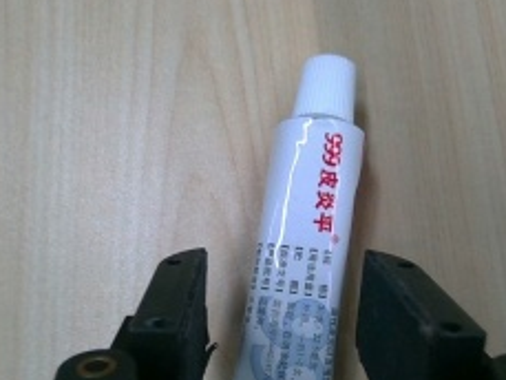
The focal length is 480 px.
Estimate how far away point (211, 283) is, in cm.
12.3
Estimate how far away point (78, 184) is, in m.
0.133
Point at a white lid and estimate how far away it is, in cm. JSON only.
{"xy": [328, 76], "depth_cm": 11.2}
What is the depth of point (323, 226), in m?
0.103
